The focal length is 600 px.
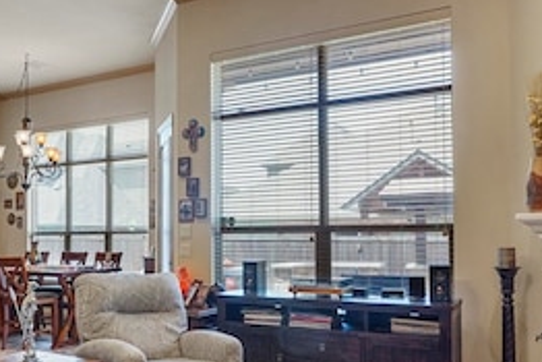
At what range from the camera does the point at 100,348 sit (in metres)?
3.34

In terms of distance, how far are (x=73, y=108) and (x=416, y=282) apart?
5872 millimetres

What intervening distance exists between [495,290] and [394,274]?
2.34 feet

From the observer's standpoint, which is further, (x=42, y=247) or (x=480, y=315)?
(x=42, y=247)

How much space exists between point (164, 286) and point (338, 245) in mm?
1570

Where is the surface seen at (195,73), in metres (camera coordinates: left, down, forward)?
(0.71, -0.96, 5.47)

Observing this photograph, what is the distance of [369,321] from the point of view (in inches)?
167

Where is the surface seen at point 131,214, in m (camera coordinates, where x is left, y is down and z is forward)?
(1.94, 0.46, 8.06)

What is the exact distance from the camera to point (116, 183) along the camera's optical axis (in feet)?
26.9

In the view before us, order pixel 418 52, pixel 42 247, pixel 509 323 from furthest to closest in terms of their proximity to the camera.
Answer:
1. pixel 42 247
2. pixel 418 52
3. pixel 509 323

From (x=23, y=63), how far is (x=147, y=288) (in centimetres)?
472

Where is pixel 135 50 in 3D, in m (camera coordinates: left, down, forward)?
(1.66, -1.55, 7.21)

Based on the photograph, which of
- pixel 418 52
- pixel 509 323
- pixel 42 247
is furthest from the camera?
pixel 42 247

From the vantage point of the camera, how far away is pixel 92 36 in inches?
259

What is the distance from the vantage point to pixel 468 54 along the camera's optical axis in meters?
4.54

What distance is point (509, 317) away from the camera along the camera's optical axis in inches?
160

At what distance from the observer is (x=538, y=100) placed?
13.3 feet

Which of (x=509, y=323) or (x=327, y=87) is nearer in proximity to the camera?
(x=509, y=323)

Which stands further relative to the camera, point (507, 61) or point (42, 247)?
point (42, 247)

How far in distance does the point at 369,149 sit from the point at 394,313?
135 centimetres

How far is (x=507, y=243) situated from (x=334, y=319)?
1.29 metres

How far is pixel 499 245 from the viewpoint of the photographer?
4.37 m

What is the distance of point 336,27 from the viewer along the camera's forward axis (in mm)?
4955
